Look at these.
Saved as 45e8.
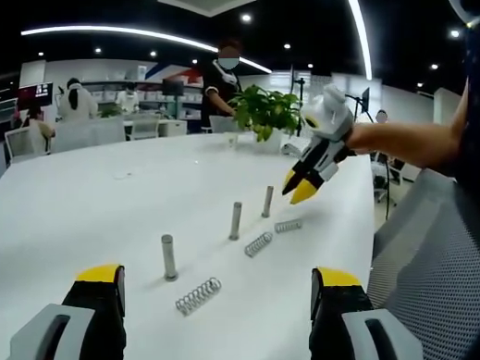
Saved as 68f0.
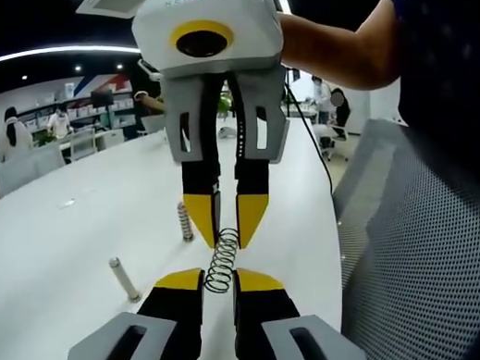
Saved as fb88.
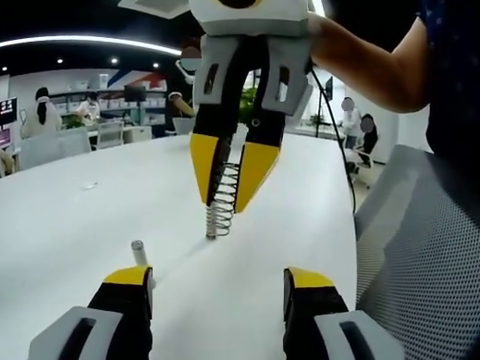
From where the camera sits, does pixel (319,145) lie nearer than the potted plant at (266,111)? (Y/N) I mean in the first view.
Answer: Y
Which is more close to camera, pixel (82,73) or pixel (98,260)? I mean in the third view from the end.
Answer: Pixel (98,260).
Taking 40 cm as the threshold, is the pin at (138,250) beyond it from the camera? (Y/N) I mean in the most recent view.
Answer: N
